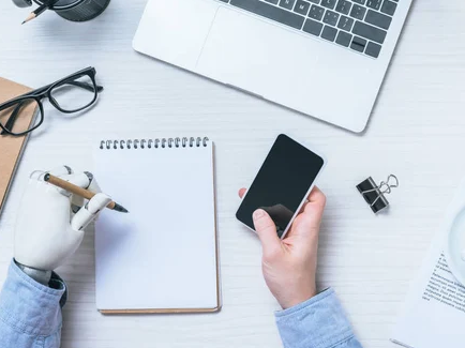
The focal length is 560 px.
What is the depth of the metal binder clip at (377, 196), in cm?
85.4
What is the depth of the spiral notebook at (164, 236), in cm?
86.4
